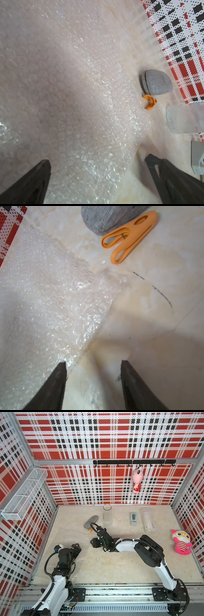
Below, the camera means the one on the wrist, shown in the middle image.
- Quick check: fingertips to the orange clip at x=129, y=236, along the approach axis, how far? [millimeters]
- 74 mm
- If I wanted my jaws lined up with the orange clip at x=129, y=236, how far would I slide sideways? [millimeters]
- 38 mm to the right
